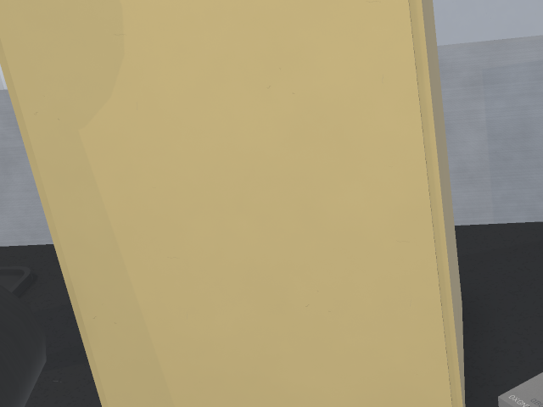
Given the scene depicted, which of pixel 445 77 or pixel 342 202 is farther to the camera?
pixel 445 77

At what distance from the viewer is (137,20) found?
0.554 meters

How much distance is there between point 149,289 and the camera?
2.088 feet

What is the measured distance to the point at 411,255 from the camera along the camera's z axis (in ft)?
1.936

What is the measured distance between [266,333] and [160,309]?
7.7cm

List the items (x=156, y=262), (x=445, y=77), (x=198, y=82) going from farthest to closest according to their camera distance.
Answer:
(x=445, y=77)
(x=156, y=262)
(x=198, y=82)

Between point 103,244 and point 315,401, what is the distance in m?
0.188

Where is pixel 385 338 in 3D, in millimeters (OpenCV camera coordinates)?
(78, 92, 621)

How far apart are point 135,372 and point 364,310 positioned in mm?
181

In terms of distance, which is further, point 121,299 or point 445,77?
point 445,77

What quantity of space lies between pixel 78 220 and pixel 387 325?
0.223 meters

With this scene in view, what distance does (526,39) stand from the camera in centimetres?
117.7

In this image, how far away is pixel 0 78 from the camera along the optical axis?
207.7 centimetres

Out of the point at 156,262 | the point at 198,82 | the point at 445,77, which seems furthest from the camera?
the point at 445,77

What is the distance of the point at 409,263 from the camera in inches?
23.33

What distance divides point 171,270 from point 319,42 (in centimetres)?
19.3

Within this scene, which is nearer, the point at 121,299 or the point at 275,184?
the point at 275,184

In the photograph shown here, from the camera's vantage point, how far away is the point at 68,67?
0.575m

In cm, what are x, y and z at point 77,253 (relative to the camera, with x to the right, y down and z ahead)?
(-13.5, 3.5, 63.4)

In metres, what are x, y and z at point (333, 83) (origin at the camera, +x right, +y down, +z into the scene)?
(0.038, -0.073, 0.549)

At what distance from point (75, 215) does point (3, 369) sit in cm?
11.3

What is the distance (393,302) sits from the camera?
0.607m

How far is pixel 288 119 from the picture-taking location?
1.851ft
